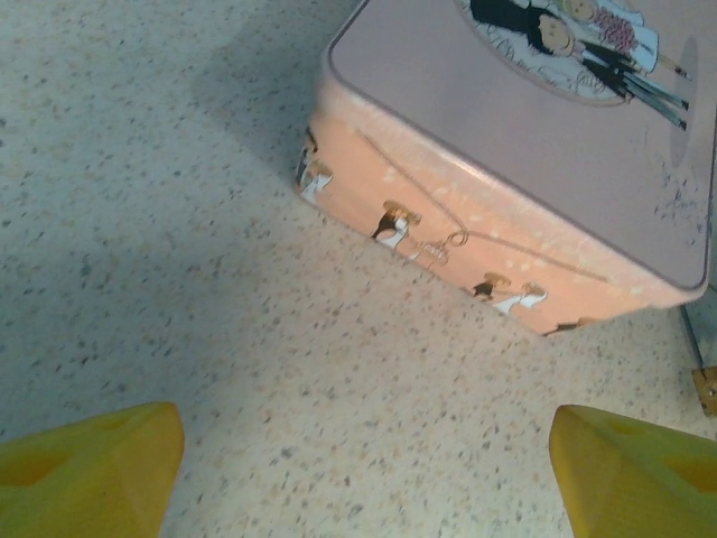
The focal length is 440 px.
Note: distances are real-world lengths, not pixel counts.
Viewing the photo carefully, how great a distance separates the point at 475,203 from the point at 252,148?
125 millimetres

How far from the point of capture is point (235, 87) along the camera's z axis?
24.6cm

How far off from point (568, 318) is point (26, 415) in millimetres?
241

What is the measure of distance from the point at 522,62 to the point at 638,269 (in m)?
0.100

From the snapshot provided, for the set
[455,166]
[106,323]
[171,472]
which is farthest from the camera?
[106,323]

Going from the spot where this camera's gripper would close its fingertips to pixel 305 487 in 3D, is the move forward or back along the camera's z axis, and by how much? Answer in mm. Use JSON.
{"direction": "forward", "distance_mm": 91}

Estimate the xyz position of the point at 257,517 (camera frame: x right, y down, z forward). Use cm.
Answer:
(-4.1, 10.0, 17.5)

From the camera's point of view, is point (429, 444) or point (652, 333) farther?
point (652, 333)

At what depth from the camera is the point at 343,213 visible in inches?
8.85

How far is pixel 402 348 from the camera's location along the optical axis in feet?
0.717

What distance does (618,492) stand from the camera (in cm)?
7.0

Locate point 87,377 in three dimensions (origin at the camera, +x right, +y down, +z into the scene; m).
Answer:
(-0.110, 0.044, 0.175)

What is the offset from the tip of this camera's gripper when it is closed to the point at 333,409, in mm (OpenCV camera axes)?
(-13, 30, 105)

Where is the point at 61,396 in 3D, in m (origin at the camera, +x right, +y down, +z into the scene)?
(-0.118, 0.051, 0.171)

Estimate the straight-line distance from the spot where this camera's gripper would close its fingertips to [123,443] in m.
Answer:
0.046

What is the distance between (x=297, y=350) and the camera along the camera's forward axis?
203 millimetres

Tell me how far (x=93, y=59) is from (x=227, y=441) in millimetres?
205

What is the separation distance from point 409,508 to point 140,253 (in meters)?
0.167

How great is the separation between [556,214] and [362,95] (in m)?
0.085

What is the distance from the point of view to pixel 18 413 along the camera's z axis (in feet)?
0.541

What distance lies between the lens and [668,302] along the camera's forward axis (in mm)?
174

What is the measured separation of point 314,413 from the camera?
0.641ft

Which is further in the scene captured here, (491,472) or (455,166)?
(491,472)

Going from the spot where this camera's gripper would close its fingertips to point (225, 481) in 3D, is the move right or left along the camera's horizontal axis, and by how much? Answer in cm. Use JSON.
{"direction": "left", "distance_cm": 5.5}

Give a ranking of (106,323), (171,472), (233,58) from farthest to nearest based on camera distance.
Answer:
(233,58)
(106,323)
(171,472)

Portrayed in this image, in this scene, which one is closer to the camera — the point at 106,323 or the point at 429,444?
the point at 106,323

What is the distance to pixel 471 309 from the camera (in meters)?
0.238
